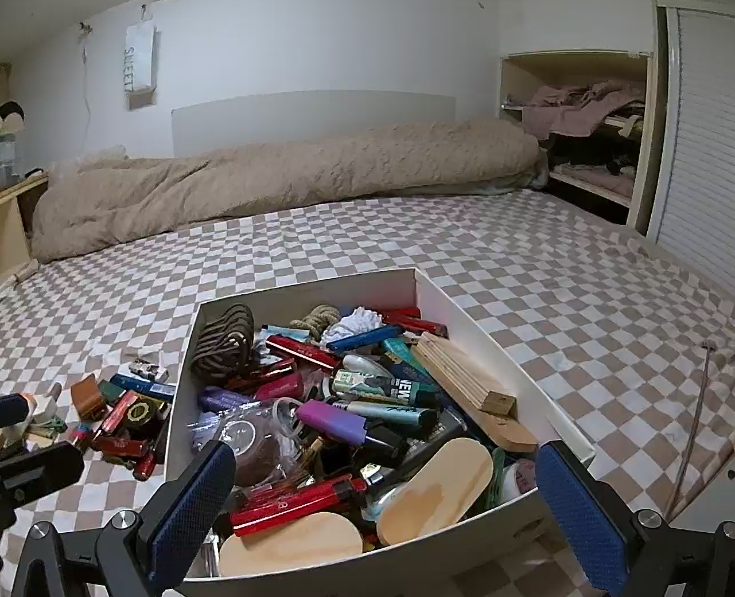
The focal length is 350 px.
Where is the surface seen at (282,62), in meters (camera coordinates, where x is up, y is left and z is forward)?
(0.910, 0.334, 1.110)

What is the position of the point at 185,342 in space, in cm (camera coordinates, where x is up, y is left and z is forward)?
(-5.9, 28.0, 49.0)

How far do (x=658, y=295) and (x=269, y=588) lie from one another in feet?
2.621

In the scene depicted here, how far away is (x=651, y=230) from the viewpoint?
0.819m

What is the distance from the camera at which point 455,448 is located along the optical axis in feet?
0.664

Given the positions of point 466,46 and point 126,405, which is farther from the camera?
point 466,46

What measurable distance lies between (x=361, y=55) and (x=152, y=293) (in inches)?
45.71

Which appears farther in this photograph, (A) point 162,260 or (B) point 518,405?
(A) point 162,260

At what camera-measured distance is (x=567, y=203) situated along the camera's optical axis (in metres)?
1.113

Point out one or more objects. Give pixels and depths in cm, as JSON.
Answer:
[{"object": "white box", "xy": [327, 584], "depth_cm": 14.0}]

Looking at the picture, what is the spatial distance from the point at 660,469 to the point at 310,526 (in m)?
0.330

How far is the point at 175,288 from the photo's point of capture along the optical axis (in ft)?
2.147

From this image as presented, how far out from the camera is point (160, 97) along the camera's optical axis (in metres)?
1.027

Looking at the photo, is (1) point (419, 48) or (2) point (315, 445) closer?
(2) point (315, 445)

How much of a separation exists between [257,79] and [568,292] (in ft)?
4.133

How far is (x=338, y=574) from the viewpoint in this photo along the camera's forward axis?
136mm

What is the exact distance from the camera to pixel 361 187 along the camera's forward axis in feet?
3.550

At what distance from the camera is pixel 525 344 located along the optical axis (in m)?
0.455
